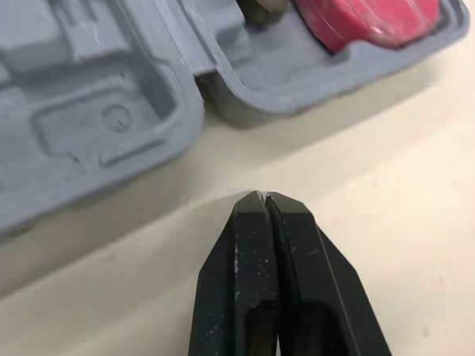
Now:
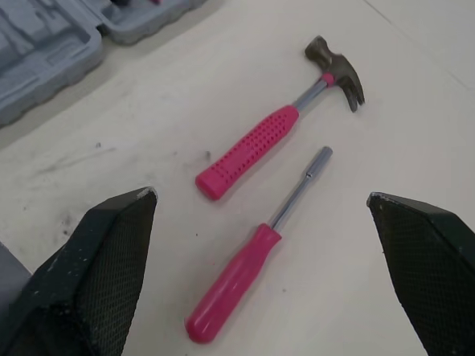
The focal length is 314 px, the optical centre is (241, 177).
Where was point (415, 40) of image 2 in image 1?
out of view
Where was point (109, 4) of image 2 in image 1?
[238, 24]
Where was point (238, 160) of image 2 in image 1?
out of view
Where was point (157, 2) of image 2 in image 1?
[334, 51]
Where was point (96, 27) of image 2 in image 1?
[196, 78]
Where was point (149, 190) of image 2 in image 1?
on the gripper
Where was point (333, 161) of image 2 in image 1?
out of view
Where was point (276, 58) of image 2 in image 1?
out of view
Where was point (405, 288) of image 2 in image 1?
on the gripper
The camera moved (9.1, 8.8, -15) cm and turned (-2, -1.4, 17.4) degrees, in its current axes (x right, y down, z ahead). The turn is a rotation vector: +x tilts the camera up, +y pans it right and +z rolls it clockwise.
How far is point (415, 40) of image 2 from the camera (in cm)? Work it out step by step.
Match in image 1: out of view, so can't triangulate
Estimated depth ~ 32.8 cm
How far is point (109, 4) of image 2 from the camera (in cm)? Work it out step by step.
Match in image 1: (238, 24)
Lens distortion: small
Corrected for the turn = (238, 24) rotated by (2, 1.4, -17.4) degrees = (198, 18)
Parallax in x = 198 - 109 = 89 px
Pixels from centre = 198 - 241 = -43 px
Depth = (focal length * move right - pixels from centre * move ahead) / parallax = (314 * 9.1 - (-43) * (-15)) / 89 = (2857.4 - 645) / 89 = 2212.4 / 89 = 24.9 cm
